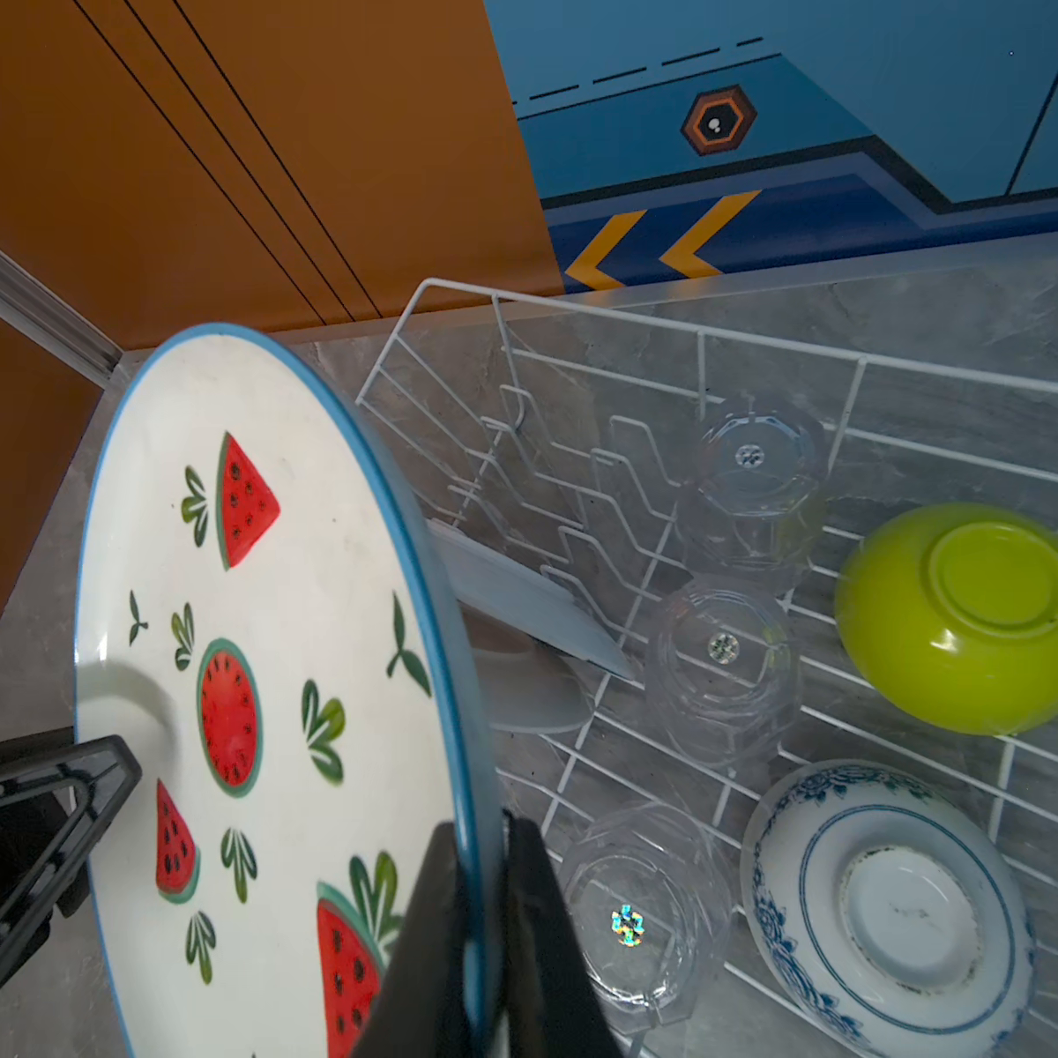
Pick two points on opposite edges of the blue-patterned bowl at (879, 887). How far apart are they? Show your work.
Actual size ~ 10.2 cm
Opposite edges: (790, 993), (985, 836)
Size in the image = sqrt((985 - 790)**2 + (993 - 836)**2) = 250 px
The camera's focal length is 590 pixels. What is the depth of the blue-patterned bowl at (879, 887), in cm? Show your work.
Depth = focal length * actual size / size in the image = 590 * 10.2 / 250 = 24.1 cm
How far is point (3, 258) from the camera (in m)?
0.66
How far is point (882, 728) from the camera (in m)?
0.33
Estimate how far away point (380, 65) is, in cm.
41.2
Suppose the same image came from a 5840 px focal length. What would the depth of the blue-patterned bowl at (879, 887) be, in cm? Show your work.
Depth = focal length * actual size / size in the image = 5840 * 10.2 / 250 = 238.3 cm
